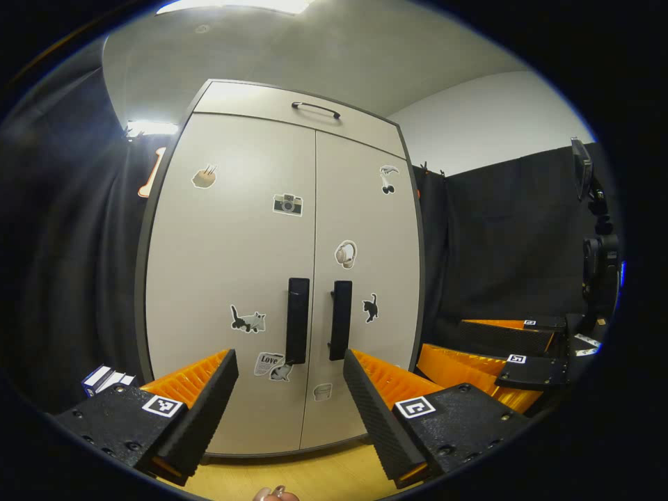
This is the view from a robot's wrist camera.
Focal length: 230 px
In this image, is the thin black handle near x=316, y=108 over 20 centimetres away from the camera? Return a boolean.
true
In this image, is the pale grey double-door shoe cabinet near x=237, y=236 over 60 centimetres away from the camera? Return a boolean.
false
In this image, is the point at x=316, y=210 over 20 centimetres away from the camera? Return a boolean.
true
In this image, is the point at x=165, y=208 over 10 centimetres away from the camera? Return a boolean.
true
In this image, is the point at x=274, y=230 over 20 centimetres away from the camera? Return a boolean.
true
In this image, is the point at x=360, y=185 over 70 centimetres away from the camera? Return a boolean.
false
